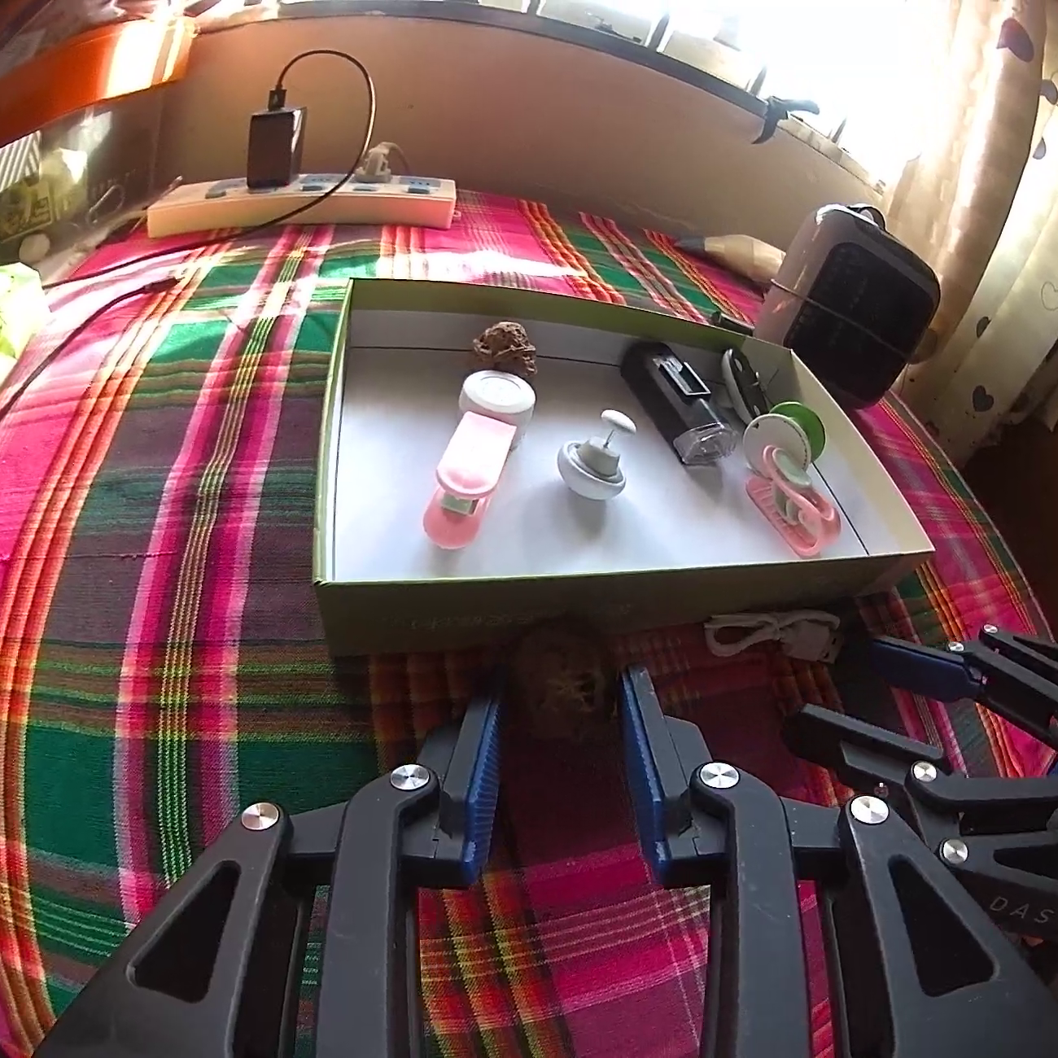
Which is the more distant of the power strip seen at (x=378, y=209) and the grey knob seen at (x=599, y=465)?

The farther one is the power strip.

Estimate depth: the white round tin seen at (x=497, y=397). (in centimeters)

Roughly 16.9 cm.

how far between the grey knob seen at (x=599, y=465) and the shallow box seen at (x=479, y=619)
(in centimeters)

Estimated: 7.4 cm.

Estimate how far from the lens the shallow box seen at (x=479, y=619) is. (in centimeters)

The camera is 11.9 cm from the shallow box seen at (x=479, y=619).

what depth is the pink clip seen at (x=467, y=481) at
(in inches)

It's roughly 5.3 in from the lens.

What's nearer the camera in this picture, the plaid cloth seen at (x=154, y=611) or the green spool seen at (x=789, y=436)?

The plaid cloth is in front.

